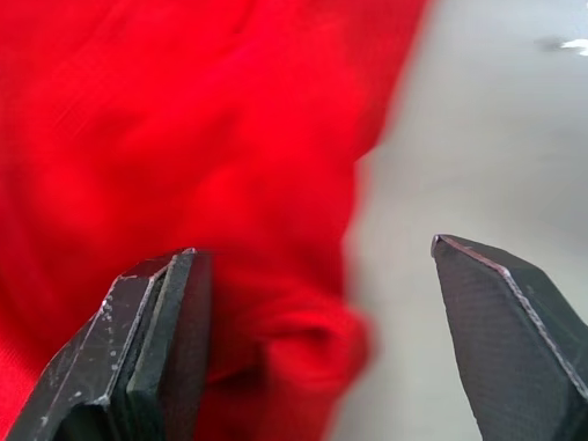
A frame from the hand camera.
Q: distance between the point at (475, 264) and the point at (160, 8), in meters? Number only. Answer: 0.096
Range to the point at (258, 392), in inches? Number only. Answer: 3.3
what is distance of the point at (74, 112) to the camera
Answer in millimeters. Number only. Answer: 94
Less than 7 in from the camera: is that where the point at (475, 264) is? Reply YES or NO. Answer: YES
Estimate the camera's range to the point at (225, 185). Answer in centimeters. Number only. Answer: 10.2
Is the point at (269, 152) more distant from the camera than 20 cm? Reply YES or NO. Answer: NO
